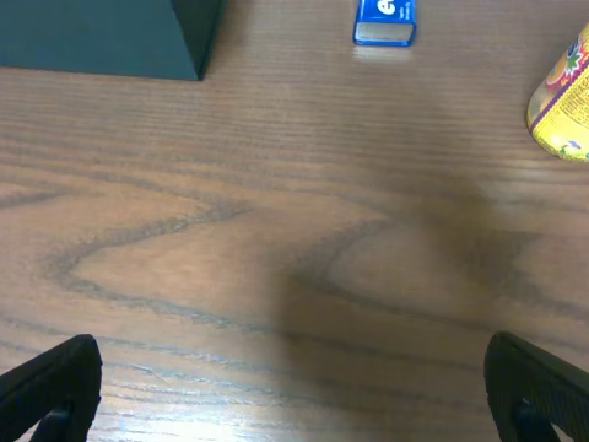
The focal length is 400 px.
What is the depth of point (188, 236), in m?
0.221
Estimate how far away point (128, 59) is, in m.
0.252
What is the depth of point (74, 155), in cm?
24.5
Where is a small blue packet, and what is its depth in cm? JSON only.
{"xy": [384, 26], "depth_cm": 25.0}
